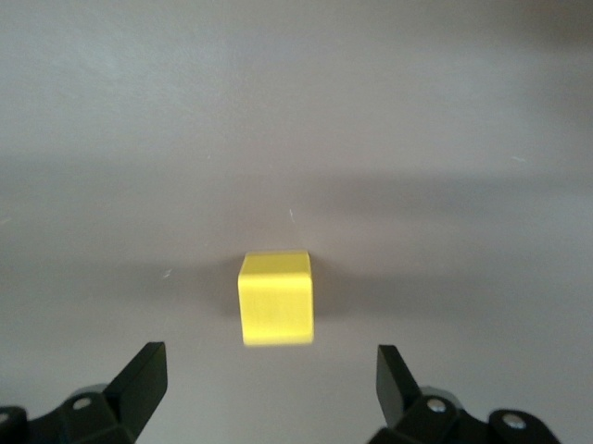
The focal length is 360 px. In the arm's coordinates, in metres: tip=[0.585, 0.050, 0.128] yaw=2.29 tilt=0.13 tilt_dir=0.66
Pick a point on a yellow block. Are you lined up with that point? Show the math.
Yellow block: at (274, 277)
Going straight down, the gripper lands at: (282, 282)
Gap right in the image: about -0.006 m
Gap up in the image: about 0.002 m
Image right, in the arm's axes = (cos(yaw), sin(yaw)) = (cos(2.29), sin(2.29)) = (-0.659, 0.752)
Image up, in the arm's axes = (-sin(yaw), cos(yaw)) = (-0.752, -0.659)
Move = gap right * image right + gap up * image up = -0.006 * (-0.659, 0.752) + 0.002 * (-0.752, -0.659) = (0.002, -0.006) m
Goal = tip + move = (0.585, 0.050) + (0.002, -0.006) = (0.587, 0.044) m
Distance to move = sqrt(0.002^2 + (-0.006)^2) = 0.006 m
Lined up (within 0.02 m)? 0.006 < 0.02, so yes
